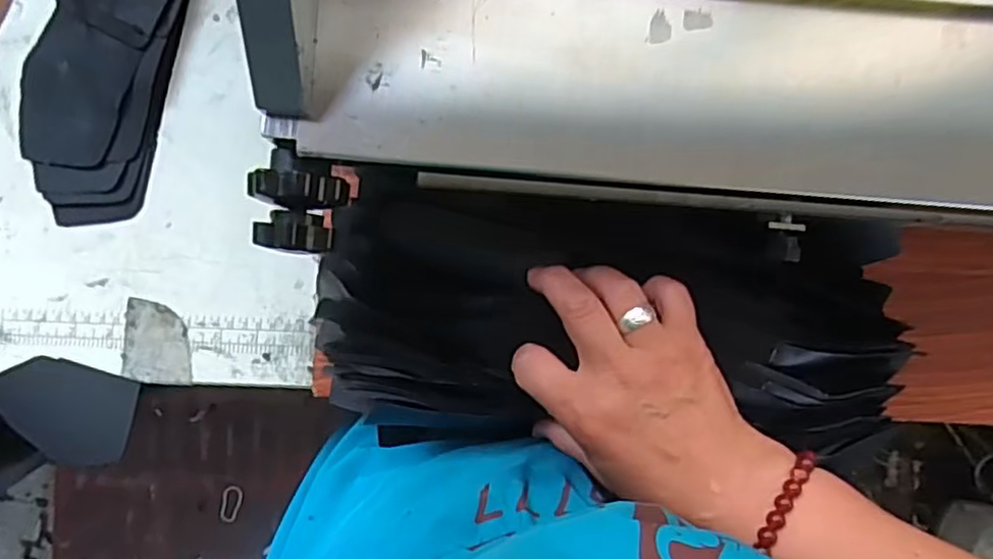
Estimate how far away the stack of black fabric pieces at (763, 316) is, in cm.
41.3
